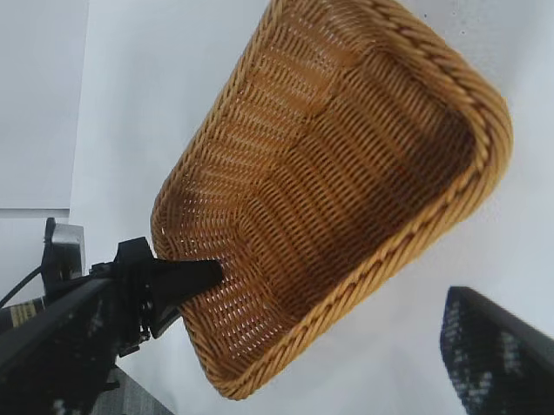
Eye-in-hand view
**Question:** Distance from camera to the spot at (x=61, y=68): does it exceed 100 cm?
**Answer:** No.

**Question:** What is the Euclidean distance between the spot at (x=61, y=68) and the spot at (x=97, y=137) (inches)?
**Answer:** It's about 4.5 in.

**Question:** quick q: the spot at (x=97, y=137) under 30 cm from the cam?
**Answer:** No.

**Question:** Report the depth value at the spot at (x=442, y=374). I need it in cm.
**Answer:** I'd estimate 30.2 cm.

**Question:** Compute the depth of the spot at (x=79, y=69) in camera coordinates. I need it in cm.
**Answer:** I'd estimate 67.5 cm.

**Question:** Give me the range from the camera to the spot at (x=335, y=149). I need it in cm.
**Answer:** About 34.7 cm.

